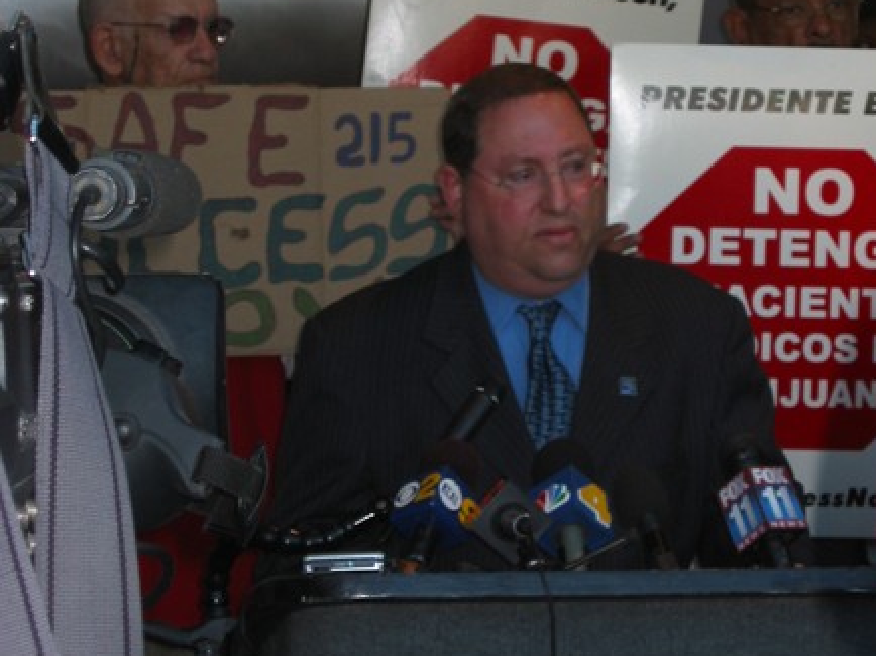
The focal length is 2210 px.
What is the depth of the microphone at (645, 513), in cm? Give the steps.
Opposite edges: (633, 468), (651, 569)
Real size across the line of sight ≈ 13.7 cm
Size in pixels = √((651 - 633)² + (569 - 468)²) = 103 px
Distance from the camera = focal length × real size / size in pixels = 2210 × 13.7 / 103 = 294.0 cm
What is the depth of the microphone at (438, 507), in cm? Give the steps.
Opposite edges: (455, 427), (401, 570)
Real size across the line of sight ≈ 19.0 cm
Size in pixels = √((455 - 401)² + (570 - 427)²) = 153 px
Distance from the camera = focal length × real size / size in pixels = 2210 × 19.0 / 153 = 274.4 cm
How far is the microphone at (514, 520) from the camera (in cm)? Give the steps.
Opposite edges: (511, 485), (511, 564)
Real size across the line of sight ≈ 9.7 cm
Size in pixels = 564 - 485 = 79 px
Distance from the camera = focal length × real size / size in pixels = 2210 × 9.7 / 79 = 271.4 cm
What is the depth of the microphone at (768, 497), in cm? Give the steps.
Opposite edges: (773, 450), (773, 566)
Real size across the line of sight ≈ 14.9 cm
Size in pixels = 566 - 450 = 116 px
Distance from the camera = focal length × real size / size in pixels = 2210 × 14.9 / 116 = 283.9 cm
